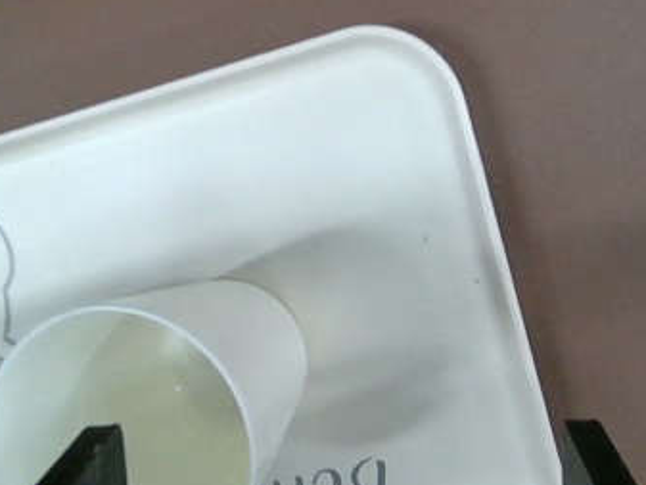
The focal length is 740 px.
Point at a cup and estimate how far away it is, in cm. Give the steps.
Location: (236, 392)
Edge pixels: (8, 357), (263, 477)
Size in the image = sqrt((263 - 8)^2 + (477 - 357)^2) = 282 px
Physical size ≈ 7.7 cm
Depth = focal length * physical size / size in the image = 740 * 7.7 / 282 = 20.2 cm
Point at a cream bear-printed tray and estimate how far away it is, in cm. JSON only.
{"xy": [307, 171], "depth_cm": 26.3}
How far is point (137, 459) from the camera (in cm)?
23.0
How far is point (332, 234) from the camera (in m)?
0.26
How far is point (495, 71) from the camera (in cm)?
25.3
